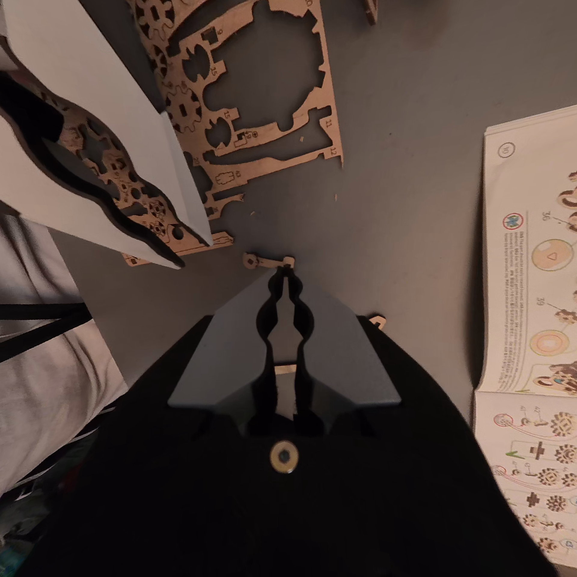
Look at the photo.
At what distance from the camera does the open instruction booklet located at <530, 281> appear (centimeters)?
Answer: 12
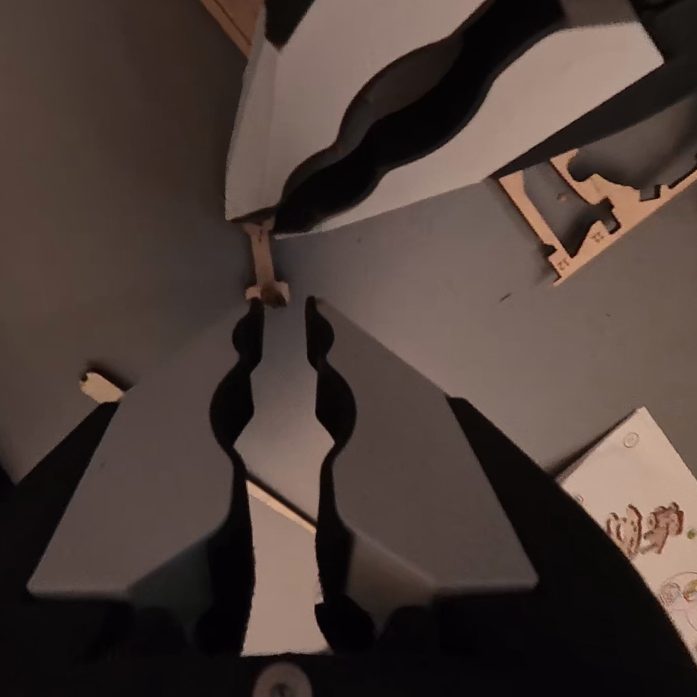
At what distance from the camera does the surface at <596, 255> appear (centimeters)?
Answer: 18
